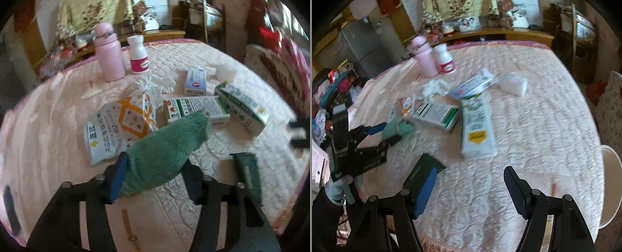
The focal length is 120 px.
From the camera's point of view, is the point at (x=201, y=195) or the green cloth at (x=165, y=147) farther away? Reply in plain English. When the green cloth at (x=165, y=147) and the point at (x=201, y=195) are compared by camera distance, the farther is the green cloth at (x=165, y=147).
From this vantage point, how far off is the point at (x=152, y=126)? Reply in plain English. Relative to the camera, the point at (x=152, y=126) sits at a depth of 15.5 cm.
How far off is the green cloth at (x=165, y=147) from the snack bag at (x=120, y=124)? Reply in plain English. As the crow flies, the snack bag at (x=120, y=124) to the green cloth at (x=165, y=147) is 9.1 cm.
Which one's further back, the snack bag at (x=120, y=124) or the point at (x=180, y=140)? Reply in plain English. Between the snack bag at (x=120, y=124) and the point at (x=180, y=140), the greater distance from the camera belongs to the snack bag at (x=120, y=124).
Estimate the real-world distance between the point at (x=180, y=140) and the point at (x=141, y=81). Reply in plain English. The point at (x=180, y=140) and the point at (x=141, y=81) are 16.4 cm apart.
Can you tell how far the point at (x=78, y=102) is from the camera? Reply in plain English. The camera depth at the point at (x=78, y=102) is 25.2 cm.
